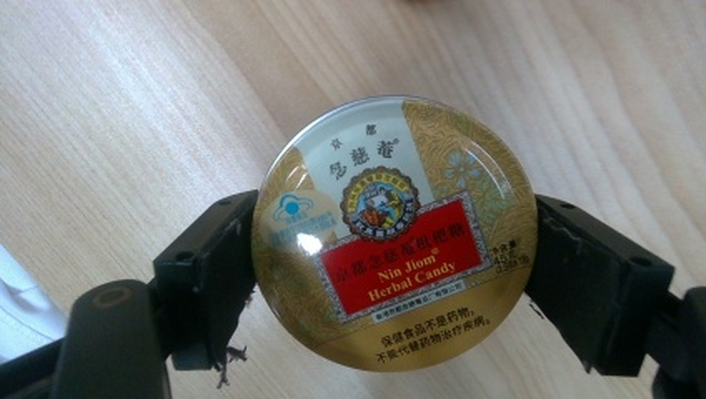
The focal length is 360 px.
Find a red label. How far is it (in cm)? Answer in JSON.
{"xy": [378, 270], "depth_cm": 8.1}
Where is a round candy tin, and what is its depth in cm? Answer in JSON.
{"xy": [395, 221], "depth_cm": 7.9}
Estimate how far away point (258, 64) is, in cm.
13.8
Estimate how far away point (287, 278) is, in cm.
8.3
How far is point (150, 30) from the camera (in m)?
0.133
